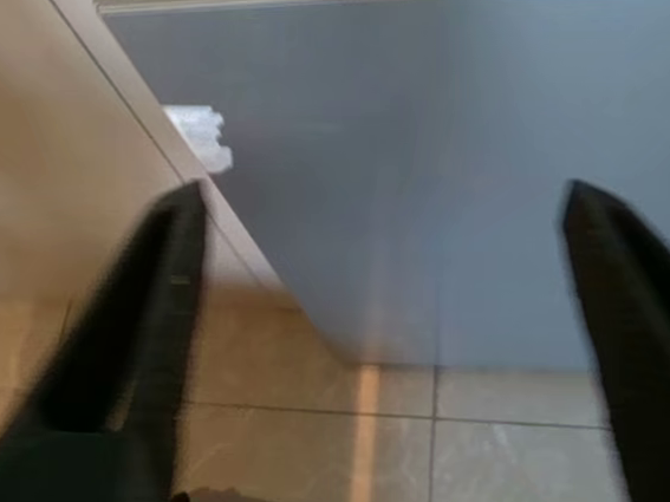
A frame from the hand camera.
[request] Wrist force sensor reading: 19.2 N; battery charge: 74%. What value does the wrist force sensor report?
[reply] 19.2 N
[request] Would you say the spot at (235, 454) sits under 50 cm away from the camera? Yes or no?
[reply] No.
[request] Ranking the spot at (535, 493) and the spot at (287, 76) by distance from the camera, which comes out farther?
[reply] The spot at (535, 493).
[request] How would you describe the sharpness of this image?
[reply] Somewhat blurry, with soft detail.
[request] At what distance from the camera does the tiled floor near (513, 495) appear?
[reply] 102.4 cm.
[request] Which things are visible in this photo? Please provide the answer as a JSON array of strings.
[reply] ["dark gripper fingers", "grey flat panel", "pale strip along the panel's edge", "white ragged-edged patch", "light brown surface", "tiled floor"]
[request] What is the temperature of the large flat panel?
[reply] The temperature of the panel cannot be determined from a photo.
